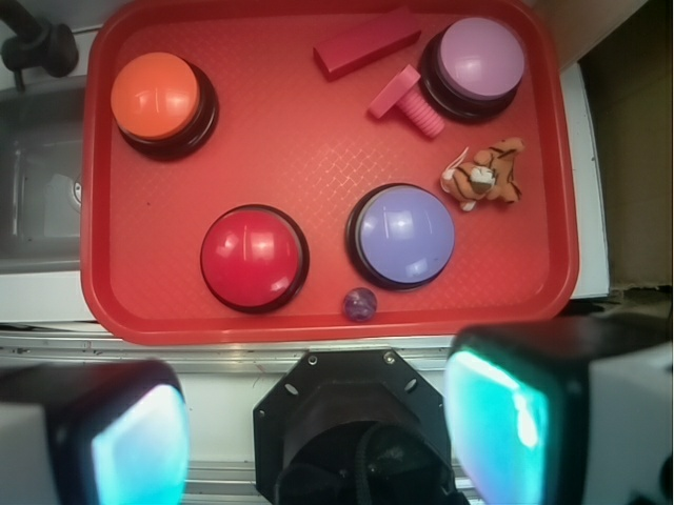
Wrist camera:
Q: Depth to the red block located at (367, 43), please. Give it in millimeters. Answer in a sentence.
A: The red block located at (367, 43) sits 290 mm from the camera.
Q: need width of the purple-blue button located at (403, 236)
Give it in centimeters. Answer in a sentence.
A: The real-world width of the purple-blue button located at (403, 236) is close to 8.2 cm.
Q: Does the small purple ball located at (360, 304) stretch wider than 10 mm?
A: yes
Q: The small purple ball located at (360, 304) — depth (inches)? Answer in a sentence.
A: The depth of the small purple ball located at (360, 304) is 10.8 in.
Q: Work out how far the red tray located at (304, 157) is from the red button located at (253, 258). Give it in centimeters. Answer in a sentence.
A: Taking depth into account, the red tray located at (304, 157) and the red button located at (253, 258) are 10.3 cm apart.
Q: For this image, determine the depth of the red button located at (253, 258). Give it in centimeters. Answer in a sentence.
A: The camera is separated from the red button located at (253, 258) by 25.3 cm.
